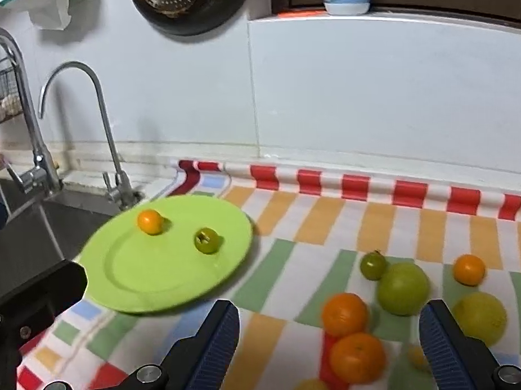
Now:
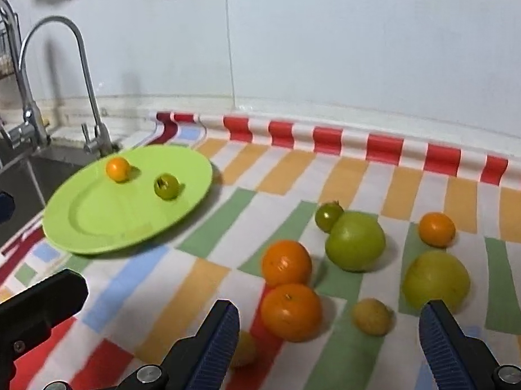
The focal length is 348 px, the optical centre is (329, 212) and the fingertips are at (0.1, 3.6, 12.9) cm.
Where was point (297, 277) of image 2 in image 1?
[358, 326]
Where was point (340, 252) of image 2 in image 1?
[392, 300]
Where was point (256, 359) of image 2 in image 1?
out of view
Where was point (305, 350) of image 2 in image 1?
out of view
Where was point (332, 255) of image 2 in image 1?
[384, 303]
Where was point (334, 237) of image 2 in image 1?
[386, 287]
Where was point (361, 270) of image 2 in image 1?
[409, 313]
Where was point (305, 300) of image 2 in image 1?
[372, 348]
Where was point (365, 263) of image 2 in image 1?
[413, 307]
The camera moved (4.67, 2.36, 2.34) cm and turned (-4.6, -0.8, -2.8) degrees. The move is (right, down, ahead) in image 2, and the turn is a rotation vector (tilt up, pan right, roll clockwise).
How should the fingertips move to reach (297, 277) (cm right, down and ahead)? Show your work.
Same point in image 1: (358, 326)
Lens distortion: small
With the camera's turn undone = (358, 326) rotated by (4.6, 0.8, 2.8) degrees = (357, 297)
Disparity in x = 357 − 297 = 60 px
Pixels from centre = 357 − 329 = 28 px
Depth = (focal length × move right − pixels from centre × move ahead) ÷ disparity = (348 × 4.67 − 28 × 2.34) ÷ 60 = (1625.16 − 65.52) ÷ 60 = 1559.64 ÷ 60 = 26.0 cm
Right of the camera = (x − centre x) × depth ÷ focal length = (297 − 329) × 26.0 ÷ 348 = -2.4 cm
Down from the camera = (y − centre y) × depth ÷ focal length = (277 − 212) × 26.0 ÷ 348 = 4.9 cm
Offset = (right, down, depth) − fingertips = (-2.4, 4.9, 26.0) − (0.1, 3.6, 12.9) = (-2.5, 1.3, 13.1) cm
Is that point where the fingertips would close? no
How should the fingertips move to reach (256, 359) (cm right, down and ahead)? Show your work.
Same point in image 1: out of view, so can't triangulate
Estimated depth ≈ 22.0 cm
Right of the camera ≈ -5.0 cm
Down from the camera ≈ 10.2 cm
Offset = (right, down, depth) − fingertips = (-5.0, 10.2, 22.0) − (0.1, 3.6, 12.9) = (-5.1, 6.6, 9.1) cm
Is that point where the fingertips would close? no
